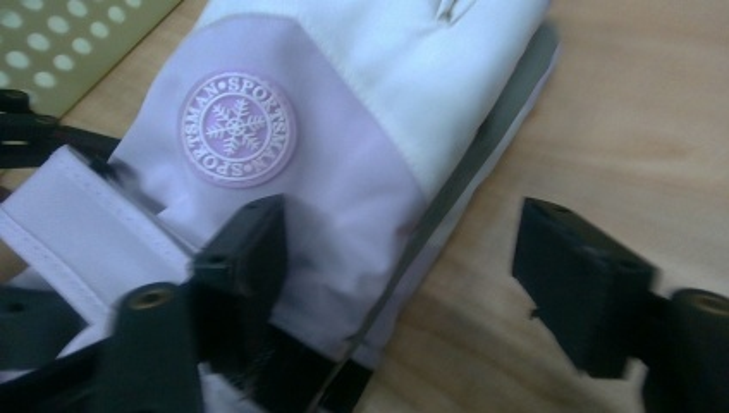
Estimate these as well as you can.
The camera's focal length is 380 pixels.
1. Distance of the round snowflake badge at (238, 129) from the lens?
~10.4 centimeters
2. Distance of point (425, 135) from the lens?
~10.3 centimeters
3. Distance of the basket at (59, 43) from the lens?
~22.3 centimeters
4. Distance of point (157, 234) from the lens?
~10.3 centimeters
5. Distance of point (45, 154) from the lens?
~14.0 centimeters
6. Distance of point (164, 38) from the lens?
~25.3 centimeters
